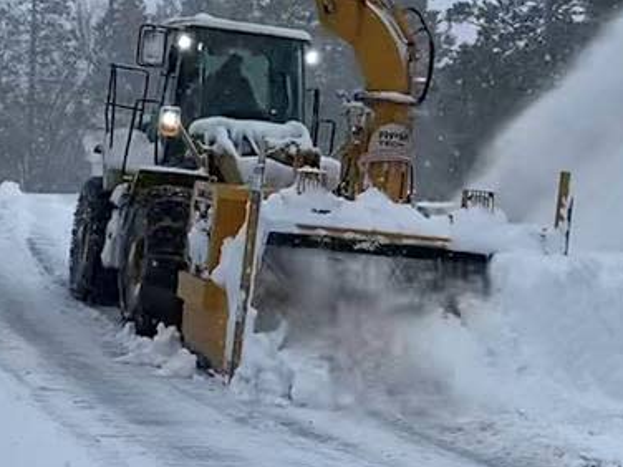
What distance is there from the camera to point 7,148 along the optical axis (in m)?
56.6

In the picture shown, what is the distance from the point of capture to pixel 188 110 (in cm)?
1117

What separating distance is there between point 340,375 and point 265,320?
87cm

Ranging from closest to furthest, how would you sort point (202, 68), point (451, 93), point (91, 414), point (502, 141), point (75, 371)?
point (91, 414) < point (75, 371) < point (202, 68) < point (502, 141) < point (451, 93)

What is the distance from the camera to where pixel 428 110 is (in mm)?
34573

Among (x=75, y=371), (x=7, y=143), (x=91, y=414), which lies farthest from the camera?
(x=7, y=143)

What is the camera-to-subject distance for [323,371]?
26.5 ft

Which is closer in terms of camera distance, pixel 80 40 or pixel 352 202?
pixel 352 202

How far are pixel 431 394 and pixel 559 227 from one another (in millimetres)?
2042

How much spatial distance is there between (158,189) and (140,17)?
53781 mm

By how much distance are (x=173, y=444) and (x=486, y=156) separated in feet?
30.2

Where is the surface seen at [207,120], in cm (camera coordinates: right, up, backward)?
(-93, 102, -1105)

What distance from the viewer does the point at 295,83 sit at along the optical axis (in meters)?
11.5

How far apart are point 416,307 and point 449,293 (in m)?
0.27

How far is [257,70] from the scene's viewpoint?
37.5ft

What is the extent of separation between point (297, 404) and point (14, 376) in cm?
184

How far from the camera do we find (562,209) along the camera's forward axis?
375 inches

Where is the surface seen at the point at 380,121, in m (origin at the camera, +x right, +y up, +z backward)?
(0.56, 0.92, -10.11)

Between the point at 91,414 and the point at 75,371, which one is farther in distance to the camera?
the point at 75,371

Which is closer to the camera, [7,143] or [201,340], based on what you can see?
[201,340]

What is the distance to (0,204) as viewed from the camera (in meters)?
23.4

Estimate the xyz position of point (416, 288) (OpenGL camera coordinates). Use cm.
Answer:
(75, -39, -896)

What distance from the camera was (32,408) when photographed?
700 centimetres
